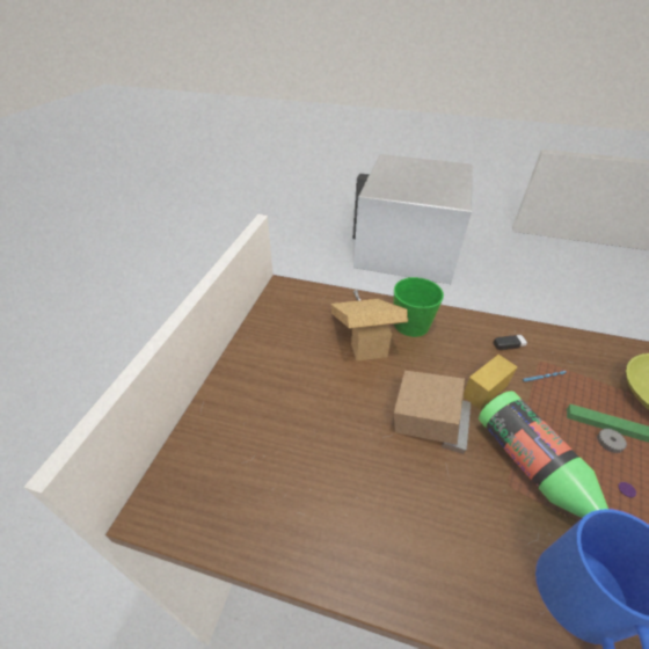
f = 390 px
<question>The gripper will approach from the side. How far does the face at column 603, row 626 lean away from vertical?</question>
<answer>~0°</answer>
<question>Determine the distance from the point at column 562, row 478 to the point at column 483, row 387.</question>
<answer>~0.149 m</answer>
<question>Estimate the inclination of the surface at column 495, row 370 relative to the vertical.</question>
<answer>~90°</answer>
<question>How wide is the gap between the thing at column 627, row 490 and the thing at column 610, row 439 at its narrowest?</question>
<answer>~0.043 m</answer>
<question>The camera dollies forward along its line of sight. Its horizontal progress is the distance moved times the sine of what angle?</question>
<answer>~47°</answer>
